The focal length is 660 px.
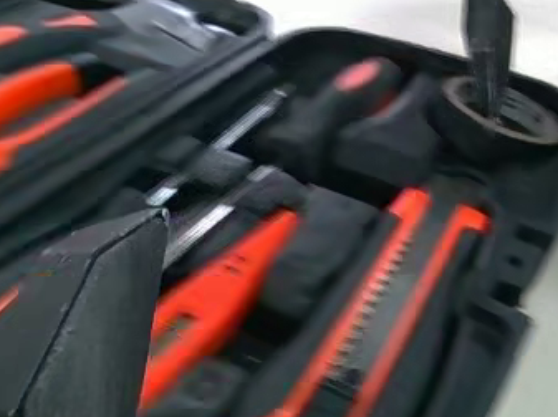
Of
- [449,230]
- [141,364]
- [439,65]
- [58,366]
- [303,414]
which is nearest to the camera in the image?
[58,366]

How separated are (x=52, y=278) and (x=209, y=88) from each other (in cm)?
18.6

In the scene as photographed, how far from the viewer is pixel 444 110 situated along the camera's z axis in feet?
0.796

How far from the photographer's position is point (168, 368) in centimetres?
15.5

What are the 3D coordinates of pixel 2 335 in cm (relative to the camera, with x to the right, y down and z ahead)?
(-2.7, 1.3, 6.8)

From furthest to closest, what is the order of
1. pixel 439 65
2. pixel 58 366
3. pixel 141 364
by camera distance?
pixel 439 65
pixel 141 364
pixel 58 366

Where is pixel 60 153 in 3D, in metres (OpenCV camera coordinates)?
(-0.068, -0.017, 0.211)

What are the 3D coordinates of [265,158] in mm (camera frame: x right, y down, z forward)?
(-4, -18, 238)

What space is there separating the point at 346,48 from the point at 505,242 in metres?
0.139

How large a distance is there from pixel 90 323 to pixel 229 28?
26.6 centimetres

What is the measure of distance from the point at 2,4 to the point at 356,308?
250 mm

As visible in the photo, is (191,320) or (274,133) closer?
(191,320)

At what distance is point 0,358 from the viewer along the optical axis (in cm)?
6.5

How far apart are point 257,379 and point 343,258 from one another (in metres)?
0.048

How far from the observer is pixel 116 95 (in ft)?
0.812

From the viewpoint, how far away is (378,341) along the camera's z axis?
0.165m

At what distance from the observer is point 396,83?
0.891 feet

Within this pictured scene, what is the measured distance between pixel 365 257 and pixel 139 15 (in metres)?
0.189

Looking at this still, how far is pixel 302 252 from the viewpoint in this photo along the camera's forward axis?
18.7cm

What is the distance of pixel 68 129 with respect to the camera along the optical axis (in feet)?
0.736

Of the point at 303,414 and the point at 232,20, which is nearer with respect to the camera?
the point at 303,414

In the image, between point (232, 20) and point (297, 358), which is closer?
point (297, 358)

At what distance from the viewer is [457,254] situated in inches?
7.58
